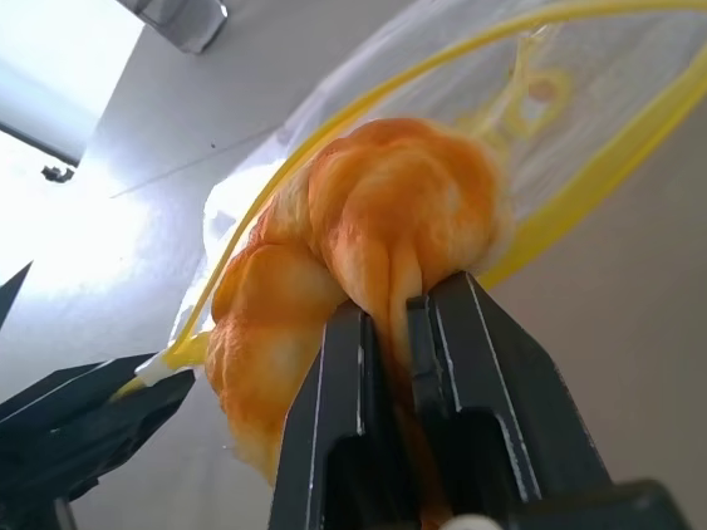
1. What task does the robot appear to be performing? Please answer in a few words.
Bagging a bread-like item
2. Relative to the camera, is pixel (58, 275) farther off than pixel (128, 373)? Yes or no?
yes
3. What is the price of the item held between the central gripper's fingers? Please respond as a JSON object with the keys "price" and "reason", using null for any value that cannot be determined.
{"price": null, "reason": "The price cannot be determined from the photo."}
4. I want to know how far the orange snack seen at (382, 221) is from the camera. (Unit: inches)
3.2 inches
5. Let me know the depth of pixel (99, 255). (Unit: inches)
18.4 inches
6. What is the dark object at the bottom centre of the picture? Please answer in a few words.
A black two-fingered gripper
